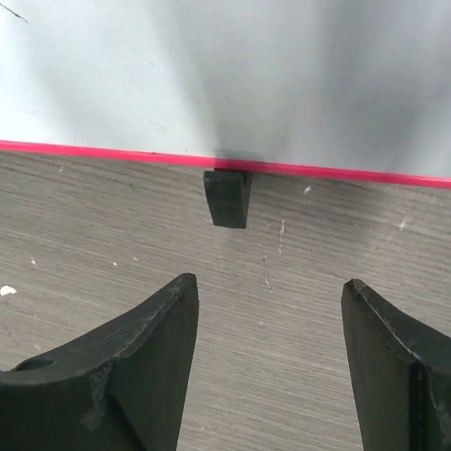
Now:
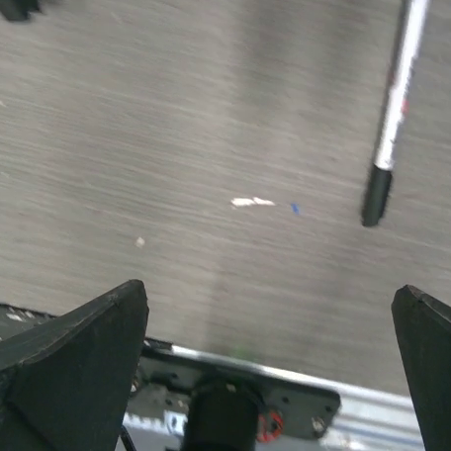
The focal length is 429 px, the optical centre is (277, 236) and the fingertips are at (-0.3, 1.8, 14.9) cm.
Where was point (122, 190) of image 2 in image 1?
[242, 438]
